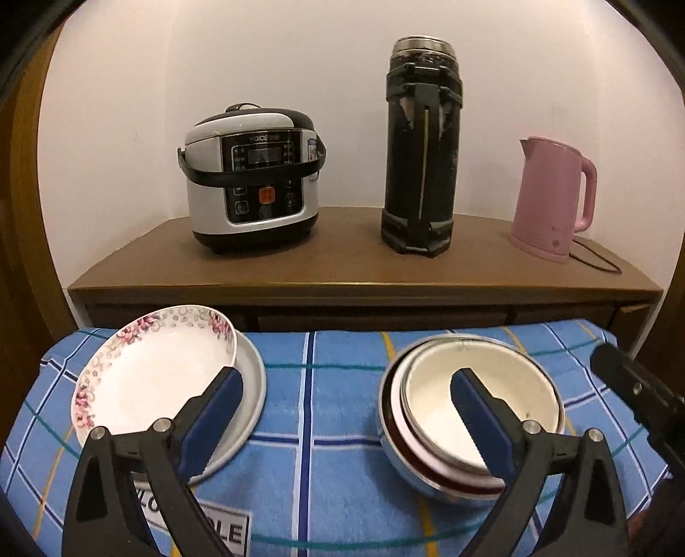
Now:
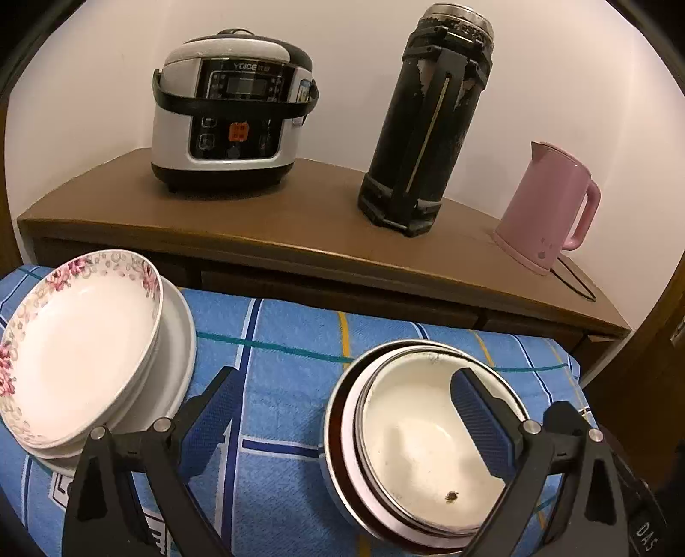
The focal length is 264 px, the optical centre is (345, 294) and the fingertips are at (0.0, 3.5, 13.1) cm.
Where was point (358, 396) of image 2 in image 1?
[400, 384]
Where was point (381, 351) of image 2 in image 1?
[413, 348]
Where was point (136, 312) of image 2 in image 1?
[209, 353]
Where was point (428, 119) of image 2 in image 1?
[421, 150]
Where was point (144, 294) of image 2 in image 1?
[215, 337]
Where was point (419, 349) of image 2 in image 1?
[445, 340]
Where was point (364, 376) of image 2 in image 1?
[401, 369]
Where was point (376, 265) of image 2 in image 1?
[405, 286]
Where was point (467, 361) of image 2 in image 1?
[494, 345]
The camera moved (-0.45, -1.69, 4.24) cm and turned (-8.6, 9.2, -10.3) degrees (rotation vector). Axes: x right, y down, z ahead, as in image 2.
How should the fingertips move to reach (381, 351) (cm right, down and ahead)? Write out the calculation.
In image 1: (413, 348)
Lens distortion: small
Without the rotation = (413, 348) rotated by (8.6, -9.2, 10.3) degrees = (362, 314)
Disparity in y = 314 - 351 = -37 px
Pixels from centre = 314 - 294 = 20 px
Depth = (focal length · move down - pixels from centre · move ahead) / disparity = (264 · (-1.69) - 20 · 4.24) / (-37) = (-446.16 - 84.8) / (-37) = -530.96 / (-37) = 14.4 cm
Right of the camera = (x - centre x) · depth / focal length = (381 - 345) · 14.4 / 264 = 2.0 cm
Down from the camera = (y - centre y) · depth / focal length = (351 - 294) · 14.4 / 264 = 3.1 cm
From the fingertips = (right, down, depth) - fingertips = (2.0, 3.1, 14.4) - (0.0, 3.5, 13.1) = (2.0, -0.4, 1.3) cm
If I closed now, would that point be between the fingertips? maybe
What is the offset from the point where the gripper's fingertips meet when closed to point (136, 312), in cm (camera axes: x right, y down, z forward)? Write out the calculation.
In image 1: (209, 353)
Lens distortion: large, but it mostly cancels out here
Without the rotation = (209, 353) rotated by (8.6, -9.2, 10.3) degrees = (147, 285)
Disparity in y = 285 - 312 = -27 px
Pixels from centre = 285 - 294 = -9 px
Depth = (focal length · move down - pixels from centre · move ahead) / disparity = (264 · (-1.69) - (-9) · 4.24) / (-27) = (-446.16 - (-38.16)) / (-27) = -408 / (-27) = 15.1 cm
Right of the camera ≈ -15.6 cm
Down from the camera ≈ 1.3 cm
From the fingertips = (right, down, depth) - fingertips = (-15.6, 1.3, 15.1) - (0.0, 3.5, 13.1) = (-15.6, -2.2, 2.0) cm
If I closed now, would that point be between the fingertips? no
